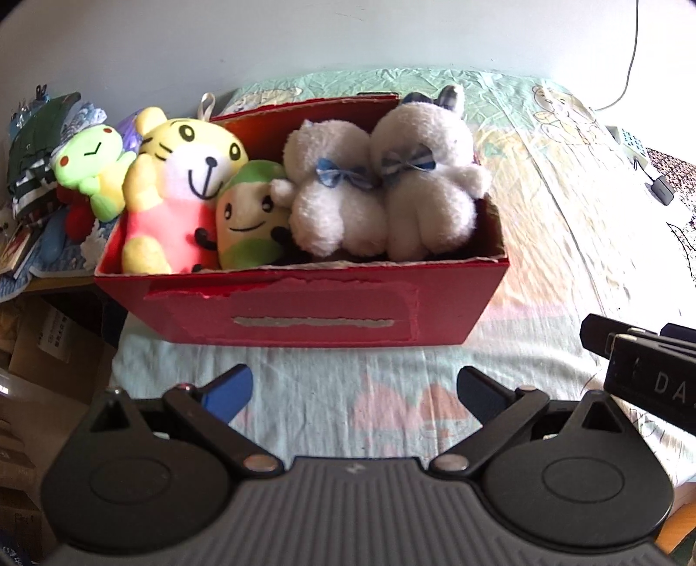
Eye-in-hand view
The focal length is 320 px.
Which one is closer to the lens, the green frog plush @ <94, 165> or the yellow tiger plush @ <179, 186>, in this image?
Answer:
The yellow tiger plush
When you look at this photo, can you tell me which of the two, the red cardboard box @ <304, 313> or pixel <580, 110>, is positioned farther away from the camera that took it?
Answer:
Pixel <580, 110>
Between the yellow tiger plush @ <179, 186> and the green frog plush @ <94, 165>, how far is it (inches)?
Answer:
12.6 inches
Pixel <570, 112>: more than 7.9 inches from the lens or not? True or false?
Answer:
True
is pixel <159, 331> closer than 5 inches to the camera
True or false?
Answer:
False
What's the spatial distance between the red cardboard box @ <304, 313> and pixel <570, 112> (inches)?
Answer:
25.2 inches
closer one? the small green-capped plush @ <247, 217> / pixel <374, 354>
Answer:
The small green-capped plush @ <247, 217>
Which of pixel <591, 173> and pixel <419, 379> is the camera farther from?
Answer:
Pixel <591, 173>
